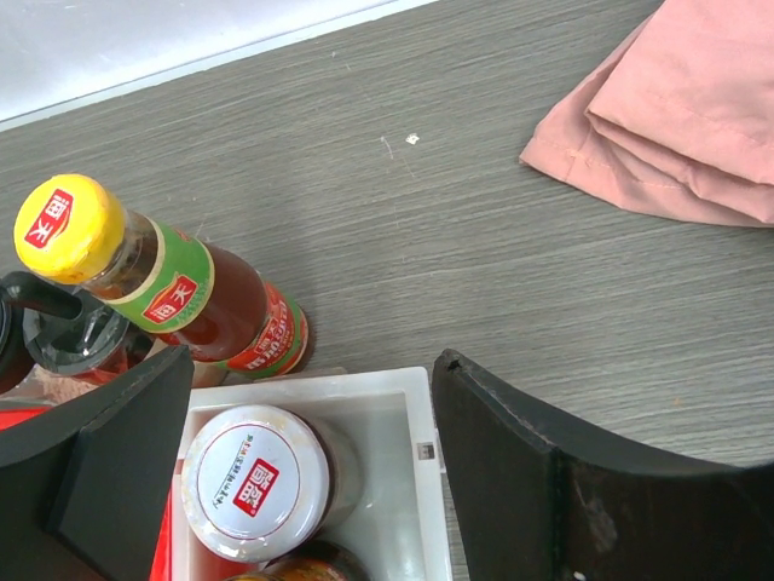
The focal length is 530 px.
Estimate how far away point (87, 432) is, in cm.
8.6
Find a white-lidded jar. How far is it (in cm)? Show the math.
Location: (272, 478)
Opposite edges: (227, 409), (303, 541)
Size in pixels = √((303 - 227)² + (541 - 409)²) = 152 px
Real size ≈ 6.0 cm
Distance from the camera = focal length · real size / size in pixels = 530 · 6.0 / 152 = 20.9 cm
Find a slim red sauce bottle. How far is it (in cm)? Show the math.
Location: (175, 283)
Opposite edges: (141, 326), (189, 236)
Size in pixels = √((189 - 141)² + (326 - 236)²) = 102 px
Real size ≈ 3.8 cm
Distance from the camera = focal length · real size / size in pixels = 530 · 3.8 / 102 = 19.7 cm
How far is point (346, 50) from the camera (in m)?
0.377
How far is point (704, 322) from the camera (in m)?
0.266
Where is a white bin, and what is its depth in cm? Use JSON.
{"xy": [375, 404], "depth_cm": 23.5}
